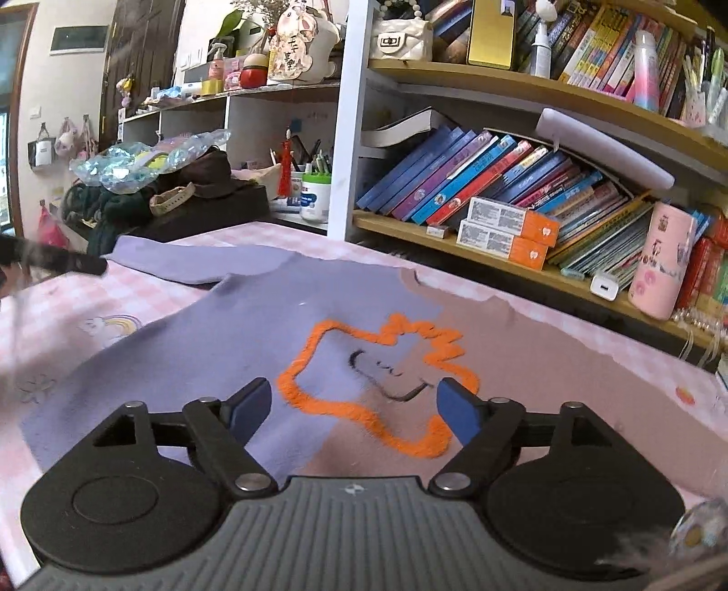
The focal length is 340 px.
Q: Is there a bookshelf in view?
A: Yes
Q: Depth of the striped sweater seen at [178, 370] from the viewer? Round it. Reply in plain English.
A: No striped sweater in view, so I can't say.
Q: Depth reading at the point at [422, 354]? Round it. Reply in plain English.
A: That's 11 in.
